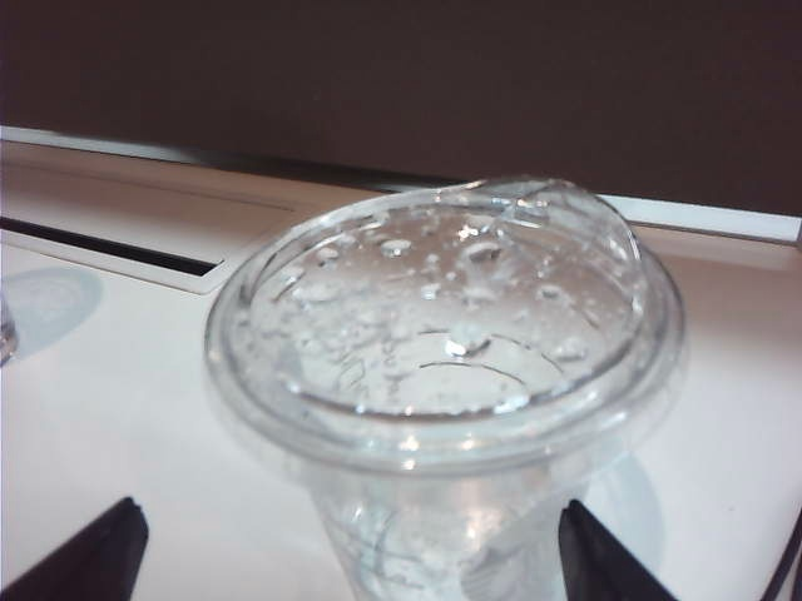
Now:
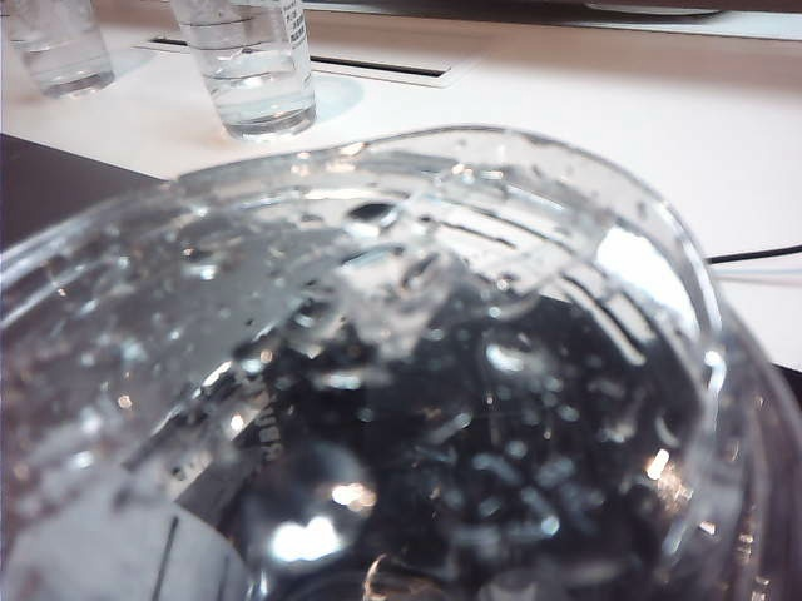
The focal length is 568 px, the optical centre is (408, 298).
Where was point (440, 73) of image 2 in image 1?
[209, 267]
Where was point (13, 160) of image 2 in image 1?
out of view
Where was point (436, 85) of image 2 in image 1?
[195, 290]
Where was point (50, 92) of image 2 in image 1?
out of view
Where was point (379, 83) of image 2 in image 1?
[128, 283]
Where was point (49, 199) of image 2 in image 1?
out of view
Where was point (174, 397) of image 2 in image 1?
out of view
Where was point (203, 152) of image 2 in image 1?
out of view
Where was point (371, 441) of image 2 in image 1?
out of view
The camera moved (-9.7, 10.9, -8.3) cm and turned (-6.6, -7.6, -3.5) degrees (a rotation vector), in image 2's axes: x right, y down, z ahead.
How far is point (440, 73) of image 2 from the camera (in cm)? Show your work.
In image 1: (209, 267)
Lens distortion: small
Without the rotation = (209, 267) rotated by (6.6, 7.6, 3.5) degrees = (292, 193)
Parallax in x = 292 - 440 = -148 px
Pixels from centre = 292 - 408 = -116 px
Depth = (focal length × move right - pixels from centre × move ahead) / parallax = (568 × (-9.7) - (-116) × (-8.3)) / (-148) = (-5509.6 - 962.8) / (-148) = -6472.4 / (-148) = 43.7 cm
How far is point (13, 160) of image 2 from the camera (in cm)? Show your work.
In image 1: out of view, so can't triangulate
Depth by eye ≈ 35.1 cm
